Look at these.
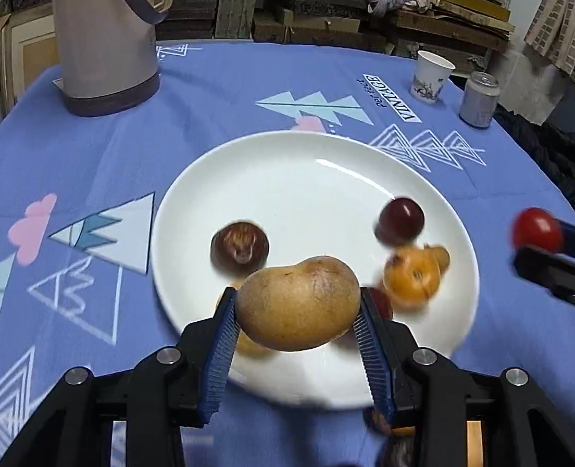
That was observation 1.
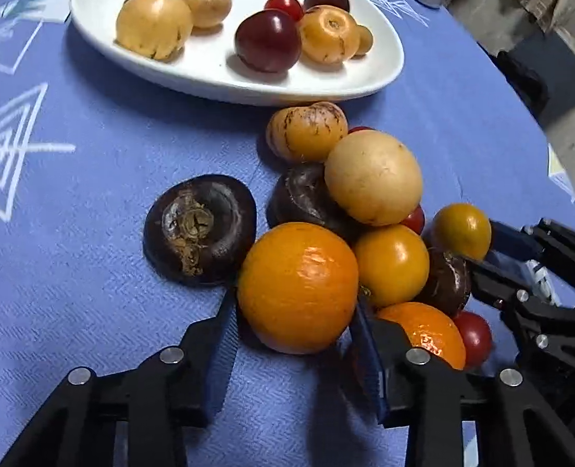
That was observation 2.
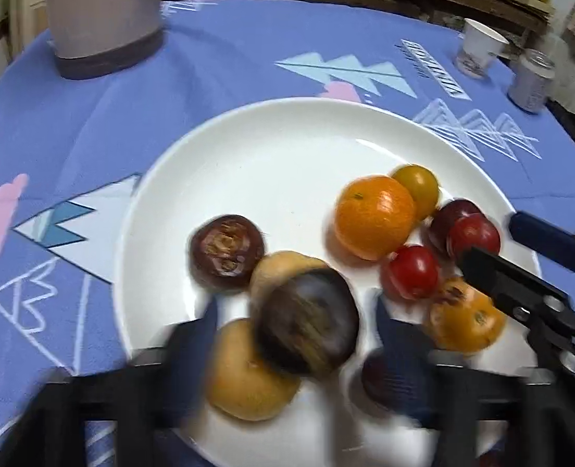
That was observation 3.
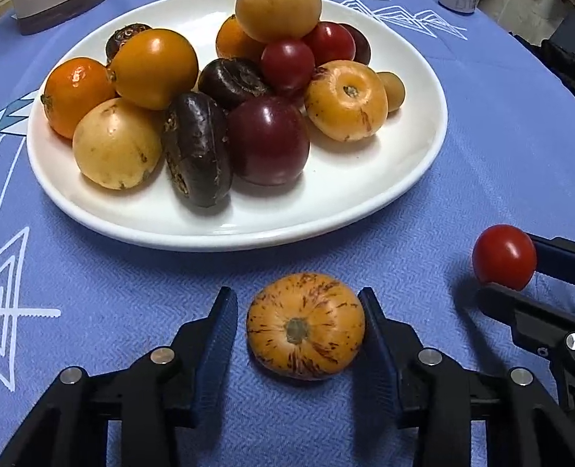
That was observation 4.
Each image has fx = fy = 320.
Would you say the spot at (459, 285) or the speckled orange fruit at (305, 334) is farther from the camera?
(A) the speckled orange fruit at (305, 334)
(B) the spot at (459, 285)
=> B
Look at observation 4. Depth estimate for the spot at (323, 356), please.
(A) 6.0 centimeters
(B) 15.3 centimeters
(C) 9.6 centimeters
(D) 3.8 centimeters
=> C
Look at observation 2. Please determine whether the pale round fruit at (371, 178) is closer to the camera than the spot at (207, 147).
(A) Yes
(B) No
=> A
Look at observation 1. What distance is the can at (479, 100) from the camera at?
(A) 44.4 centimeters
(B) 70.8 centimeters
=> A
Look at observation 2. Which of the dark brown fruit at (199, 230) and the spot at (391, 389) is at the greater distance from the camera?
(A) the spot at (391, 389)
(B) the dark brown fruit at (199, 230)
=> B
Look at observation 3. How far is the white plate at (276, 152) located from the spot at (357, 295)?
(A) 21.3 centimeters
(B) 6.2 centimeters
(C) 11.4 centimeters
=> C
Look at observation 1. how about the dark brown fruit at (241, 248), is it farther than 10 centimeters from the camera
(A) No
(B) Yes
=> B
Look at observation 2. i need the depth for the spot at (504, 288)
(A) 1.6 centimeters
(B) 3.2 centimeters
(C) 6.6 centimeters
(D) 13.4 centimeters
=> D
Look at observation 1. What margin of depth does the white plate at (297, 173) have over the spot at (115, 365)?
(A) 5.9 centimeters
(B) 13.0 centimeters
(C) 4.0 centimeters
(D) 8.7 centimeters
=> B
